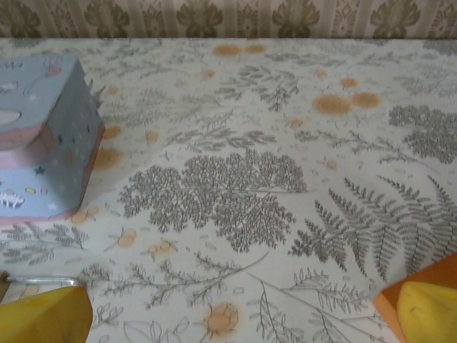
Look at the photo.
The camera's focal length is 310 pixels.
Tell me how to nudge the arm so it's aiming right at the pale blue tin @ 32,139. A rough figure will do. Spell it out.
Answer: left by thirteen centimetres, then up by one centimetre
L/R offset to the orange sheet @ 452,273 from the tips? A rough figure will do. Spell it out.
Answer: right by thirteen centimetres
